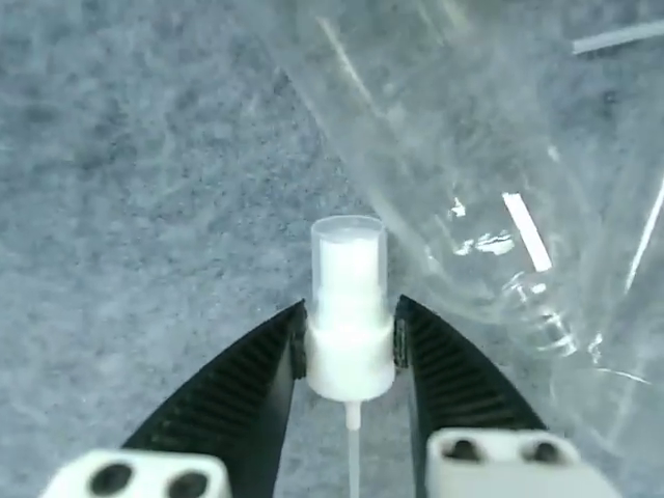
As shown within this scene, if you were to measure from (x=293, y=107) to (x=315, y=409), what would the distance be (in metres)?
0.10

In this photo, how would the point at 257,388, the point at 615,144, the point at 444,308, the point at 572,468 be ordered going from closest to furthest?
the point at 572,468 → the point at 257,388 → the point at 615,144 → the point at 444,308

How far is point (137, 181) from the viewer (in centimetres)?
12.8

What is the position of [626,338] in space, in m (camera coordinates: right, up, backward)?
(0.089, -0.027, -0.143)

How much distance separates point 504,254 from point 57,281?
0.13 meters

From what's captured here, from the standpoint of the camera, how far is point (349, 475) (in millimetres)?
168

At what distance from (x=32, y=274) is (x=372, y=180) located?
0.10 meters

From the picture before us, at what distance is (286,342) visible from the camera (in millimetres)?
115

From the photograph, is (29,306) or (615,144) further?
(29,306)

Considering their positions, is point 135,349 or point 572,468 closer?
point 572,468

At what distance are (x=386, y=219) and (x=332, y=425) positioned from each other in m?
0.08

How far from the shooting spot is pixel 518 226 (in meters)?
0.13

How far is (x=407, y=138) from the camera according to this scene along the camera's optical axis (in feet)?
0.40

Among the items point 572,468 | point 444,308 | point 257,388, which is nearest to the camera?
point 572,468

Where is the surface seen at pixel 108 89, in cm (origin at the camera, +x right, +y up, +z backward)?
(-5.6, 4.0, -11.8)

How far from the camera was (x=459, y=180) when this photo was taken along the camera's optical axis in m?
0.12

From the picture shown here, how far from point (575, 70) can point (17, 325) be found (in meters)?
0.17

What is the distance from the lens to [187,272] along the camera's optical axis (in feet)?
0.45

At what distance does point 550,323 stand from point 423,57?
8.6 centimetres

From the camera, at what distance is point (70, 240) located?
0.444ft

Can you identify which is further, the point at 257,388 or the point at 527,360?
the point at 527,360

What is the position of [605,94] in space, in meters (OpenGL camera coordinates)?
(0.067, 0.038, -0.115)

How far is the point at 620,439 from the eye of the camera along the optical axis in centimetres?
15.9
